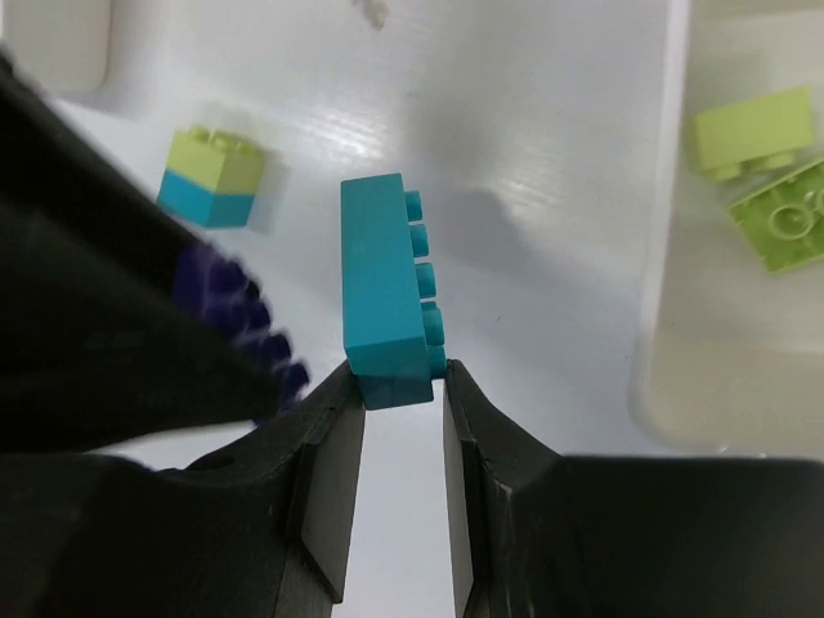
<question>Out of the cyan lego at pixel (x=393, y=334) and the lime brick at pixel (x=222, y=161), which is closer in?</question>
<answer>Should be the cyan lego.</answer>
